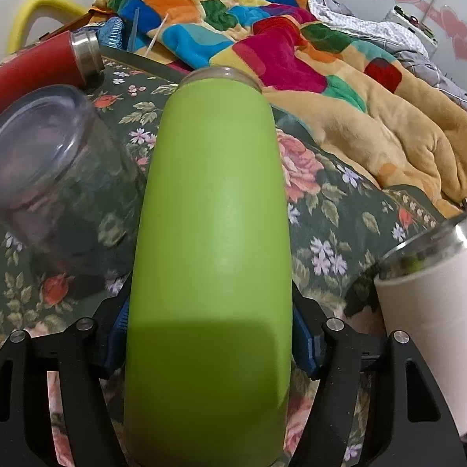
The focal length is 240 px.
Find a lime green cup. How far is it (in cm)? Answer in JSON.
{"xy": [210, 333], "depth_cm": 6.5}
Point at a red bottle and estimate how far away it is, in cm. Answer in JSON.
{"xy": [68, 58], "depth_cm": 13.9}
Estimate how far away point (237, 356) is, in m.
0.062
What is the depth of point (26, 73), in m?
0.130
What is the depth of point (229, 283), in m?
0.071
